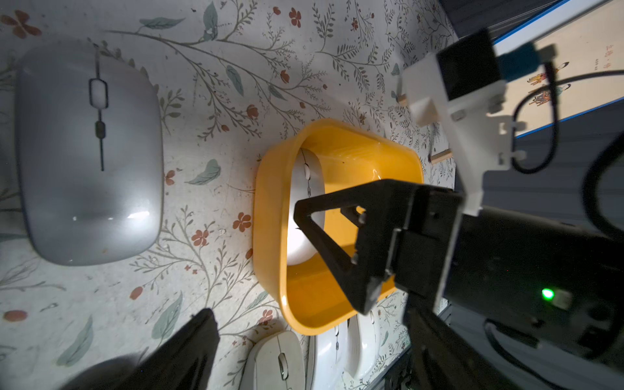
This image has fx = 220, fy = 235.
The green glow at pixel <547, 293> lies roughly 10.0 cm from the fingertips.
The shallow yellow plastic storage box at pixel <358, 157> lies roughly 22.1 cm from the fingertips.
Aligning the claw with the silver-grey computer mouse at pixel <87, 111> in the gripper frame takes 11.5 cm left and 7.3 cm up.
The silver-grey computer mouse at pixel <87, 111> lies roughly 14.8 cm from the fingertips.
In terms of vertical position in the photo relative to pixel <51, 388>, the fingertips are further up.
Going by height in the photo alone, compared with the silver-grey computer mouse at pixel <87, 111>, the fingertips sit lower.
